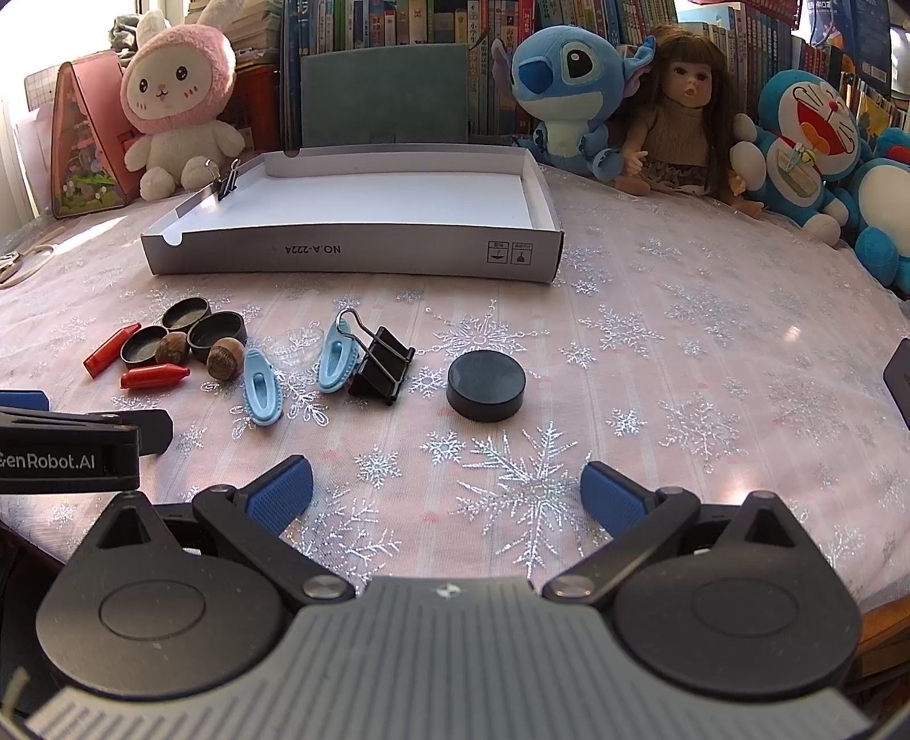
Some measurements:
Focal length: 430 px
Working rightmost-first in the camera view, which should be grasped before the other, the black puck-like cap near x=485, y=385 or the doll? the doll
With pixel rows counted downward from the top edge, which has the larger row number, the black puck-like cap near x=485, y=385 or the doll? the black puck-like cap
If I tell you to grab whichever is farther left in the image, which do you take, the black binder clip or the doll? the black binder clip
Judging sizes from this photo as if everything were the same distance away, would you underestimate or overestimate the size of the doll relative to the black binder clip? underestimate
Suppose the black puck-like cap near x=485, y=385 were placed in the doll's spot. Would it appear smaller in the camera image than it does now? yes
